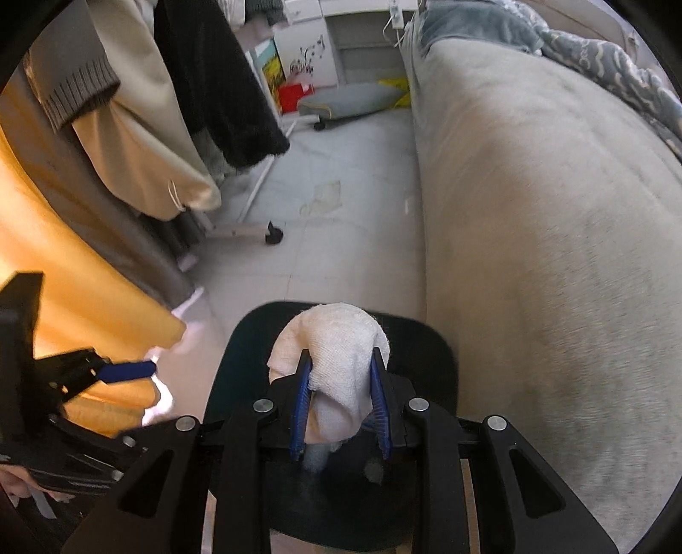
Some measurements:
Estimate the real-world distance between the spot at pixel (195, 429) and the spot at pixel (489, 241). 20.6 cm
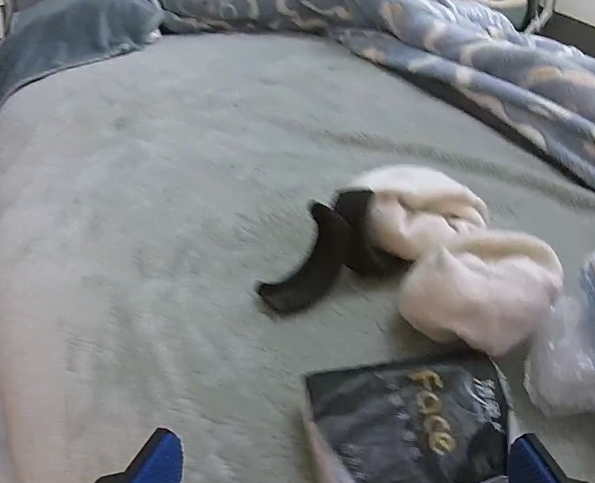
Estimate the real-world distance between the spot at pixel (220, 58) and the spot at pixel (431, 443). 64.8 cm
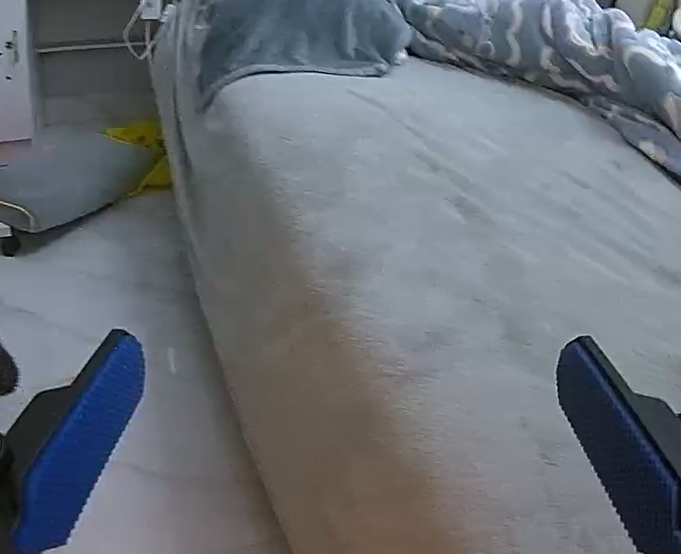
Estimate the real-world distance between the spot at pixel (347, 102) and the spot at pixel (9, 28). 105.3 cm
